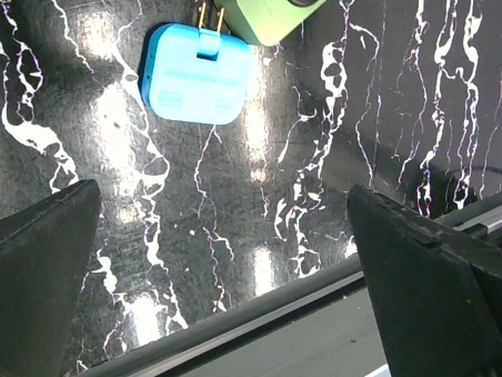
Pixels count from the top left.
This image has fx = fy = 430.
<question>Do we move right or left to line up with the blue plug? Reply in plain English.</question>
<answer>Confirmed: left.</answer>
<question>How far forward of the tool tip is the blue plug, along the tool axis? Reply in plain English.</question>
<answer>The blue plug is 11.7 cm ahead.</answer>
